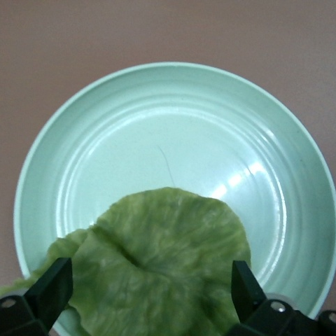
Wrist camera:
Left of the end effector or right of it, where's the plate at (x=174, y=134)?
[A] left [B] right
[B]
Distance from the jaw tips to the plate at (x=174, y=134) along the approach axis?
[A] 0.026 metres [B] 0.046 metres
[B]
